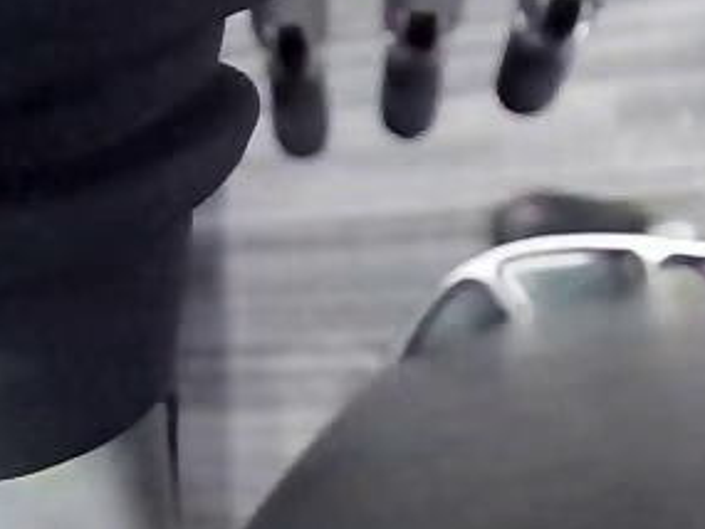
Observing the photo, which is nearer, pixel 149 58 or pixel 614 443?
pixel 149 58

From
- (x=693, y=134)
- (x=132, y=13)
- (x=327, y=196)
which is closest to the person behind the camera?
(x=132, y=13)

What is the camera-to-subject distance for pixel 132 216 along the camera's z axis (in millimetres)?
61

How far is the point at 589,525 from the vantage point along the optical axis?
0.107 meters

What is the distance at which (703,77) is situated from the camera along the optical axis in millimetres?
519

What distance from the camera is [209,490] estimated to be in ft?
2.118

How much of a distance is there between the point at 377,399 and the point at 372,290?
44.7 cm

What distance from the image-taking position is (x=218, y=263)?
0.643m

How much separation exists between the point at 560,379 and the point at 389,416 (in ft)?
0.111

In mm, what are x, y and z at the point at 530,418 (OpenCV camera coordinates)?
(31, 27, 133)

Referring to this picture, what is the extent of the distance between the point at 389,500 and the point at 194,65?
7.8 cm

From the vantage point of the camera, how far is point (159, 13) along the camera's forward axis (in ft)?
0.178

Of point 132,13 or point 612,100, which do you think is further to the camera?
point 612,100

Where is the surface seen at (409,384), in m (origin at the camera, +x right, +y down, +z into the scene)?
(0.012, 0.025, 0.155)

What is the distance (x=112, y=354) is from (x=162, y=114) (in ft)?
0.072

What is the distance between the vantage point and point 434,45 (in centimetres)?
17.1

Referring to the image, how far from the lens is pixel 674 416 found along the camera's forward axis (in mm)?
130

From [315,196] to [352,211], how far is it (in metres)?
0.035

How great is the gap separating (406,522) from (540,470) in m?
0.023

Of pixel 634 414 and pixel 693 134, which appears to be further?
pixel 693 134

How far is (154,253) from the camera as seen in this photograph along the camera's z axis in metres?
0.065

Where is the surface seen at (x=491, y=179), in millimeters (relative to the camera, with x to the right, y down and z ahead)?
(106, -66, 568)

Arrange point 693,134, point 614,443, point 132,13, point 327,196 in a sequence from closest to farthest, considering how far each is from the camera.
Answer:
point 132,13 < point 614,443 < point 693,134 < point 327,196
